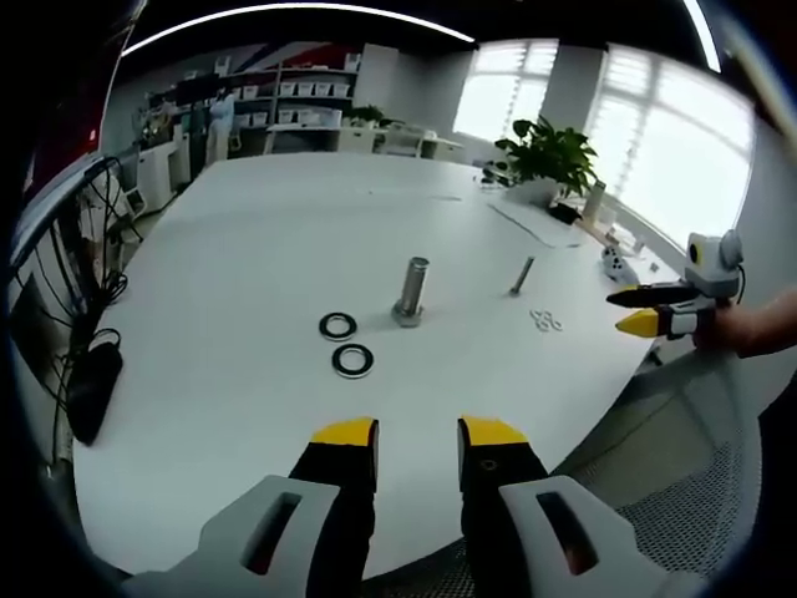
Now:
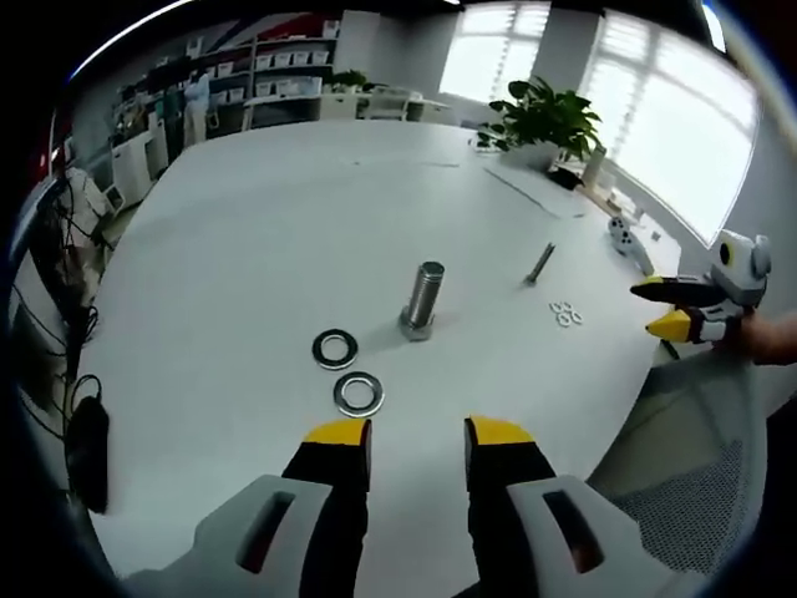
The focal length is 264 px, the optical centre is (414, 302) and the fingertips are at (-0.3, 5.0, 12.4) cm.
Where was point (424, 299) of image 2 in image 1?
[413, 288]
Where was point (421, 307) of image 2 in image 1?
[412, 295]
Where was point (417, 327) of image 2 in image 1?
[408, 314]
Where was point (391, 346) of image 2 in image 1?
[385, 329]
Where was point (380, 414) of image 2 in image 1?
[371, 376]
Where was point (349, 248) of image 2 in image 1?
[356, 256]
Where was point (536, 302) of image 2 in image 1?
[518, 309]
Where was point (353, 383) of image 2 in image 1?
[350, 352]
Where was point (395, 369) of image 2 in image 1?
[387, 346]
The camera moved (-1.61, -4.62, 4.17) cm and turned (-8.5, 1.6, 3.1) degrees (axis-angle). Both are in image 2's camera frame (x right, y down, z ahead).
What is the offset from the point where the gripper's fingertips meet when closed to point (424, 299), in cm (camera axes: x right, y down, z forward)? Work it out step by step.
Match in image 1: (413, 288)
Lens distortion: small
Corrected for the turn = (413, 288) rotated by (8.5, -1.6, -3.1) degrees = (404, 248)
Shift in y = 248 - 299 = -51 px
Pixels from centre = 248 - 302 = -54 px
Depth = (focal length · move down - pixels from centre · move ahead) / shift = (264 · (-4.62) - (-54) · 4.17) / (-51) = (-1219.68 - (-225.18)) / (-51) = -994.5 / (-51) = 19.5 cm
Right of the camera = (x - centre x) · depth / focal length = (424 - 414) · 19.5 / 264 = 0.7 cm
Down from the camera = (y - centre y) · depth / focal length = (299 - 302) · 19.5 / 264 = -0.2 cm
From the fingertips = (right, down, depth) - fingertips = (0.7, -0.2, 19.5) - (-0.3, 5.0, 12.4) = (1.0, -5.2, 7.1) cm
Between the fingers? no
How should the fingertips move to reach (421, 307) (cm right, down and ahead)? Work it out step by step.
Match in image 1: (412, 295)
Lens distortion: small
Corrected for the turn = (412, 295) rotated by (8.5, -1.6, -3.1) degrees = (403, 256)
Shift in y = 256 - 307 = -51 px
Pixels from centre = 256 - 302 = -46 px
Depth = (focal length · move down - pixels from centre · move ahead) / shift = (264 · (-4.62) - (-46) · 4.17) / (-51) = (-1219.68 - (-191.82)) / (-51) = -1027.86 / (-51) = 20.2 cm
Right of the camera = (x - centre x) · depth / focal length = (421 - 414) · 20.2 / 264 = 0.5 cm
Down from the camera = (y - centre y) · depth / focal length = (307 - 302) · 20.2 / 264 = 0.4 cm
From the fingertips = (right, down, depth) - fingertips = (0.5, 0.4, 20.2) - (-0.3, 5.0, 12.4) = (0.8, -4.6, 7.8) cm
Between the fingers? no
